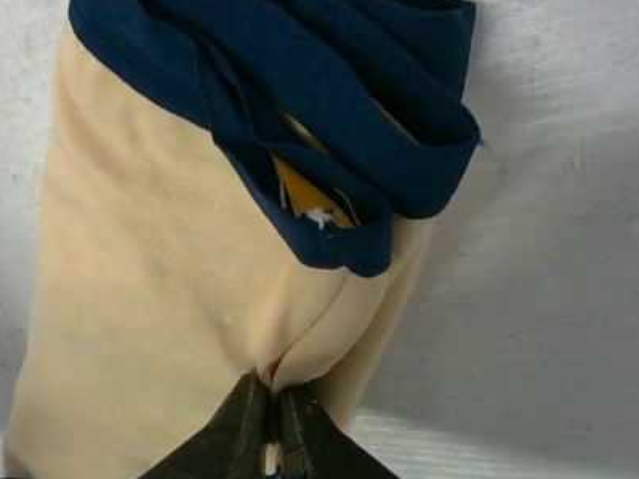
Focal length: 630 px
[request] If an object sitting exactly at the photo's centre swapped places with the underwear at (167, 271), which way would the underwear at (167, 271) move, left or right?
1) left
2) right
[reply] 2
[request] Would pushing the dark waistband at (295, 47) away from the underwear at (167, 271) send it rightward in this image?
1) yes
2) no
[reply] 1
